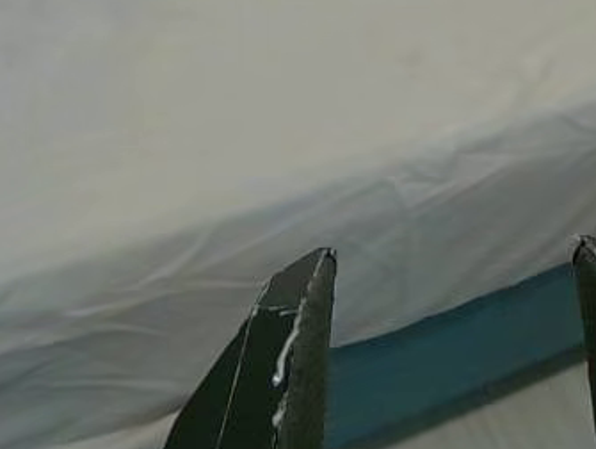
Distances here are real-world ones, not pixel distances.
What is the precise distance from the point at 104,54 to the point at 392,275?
0.317 m

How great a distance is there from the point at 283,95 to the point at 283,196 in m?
0.112

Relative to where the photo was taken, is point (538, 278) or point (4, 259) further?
point (538, 278)

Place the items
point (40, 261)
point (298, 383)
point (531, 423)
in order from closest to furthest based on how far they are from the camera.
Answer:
point (298, 383) < point (40, 261) < point (531, 423)

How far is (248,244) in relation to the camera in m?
0.517

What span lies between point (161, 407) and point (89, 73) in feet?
0.911

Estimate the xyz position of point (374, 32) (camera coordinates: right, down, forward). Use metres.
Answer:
(0.068, -0.172, 0.640)

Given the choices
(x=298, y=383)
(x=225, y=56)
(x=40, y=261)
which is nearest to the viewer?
(x=298, y=383)

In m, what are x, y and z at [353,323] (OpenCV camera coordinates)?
(0.045, 0.079, 0.597)

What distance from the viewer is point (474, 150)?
0.535 m

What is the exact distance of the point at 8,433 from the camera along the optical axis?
56.3cm

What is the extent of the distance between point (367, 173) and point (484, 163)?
9.2cm

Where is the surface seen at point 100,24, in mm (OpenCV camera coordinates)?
(-181, -186, 690)

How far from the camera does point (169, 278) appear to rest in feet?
1.685

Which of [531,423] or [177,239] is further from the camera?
[531,423]

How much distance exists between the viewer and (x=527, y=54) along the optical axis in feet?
1.962

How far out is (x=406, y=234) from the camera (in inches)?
21.53

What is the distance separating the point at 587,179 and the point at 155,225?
33.9 centimetres

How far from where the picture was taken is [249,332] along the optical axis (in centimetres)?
9.4

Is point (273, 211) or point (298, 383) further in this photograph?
point (273, 211)

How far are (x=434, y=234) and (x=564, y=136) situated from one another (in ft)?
0.420

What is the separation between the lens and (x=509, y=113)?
54.8 centimetres

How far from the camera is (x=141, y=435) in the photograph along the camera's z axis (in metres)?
0.604
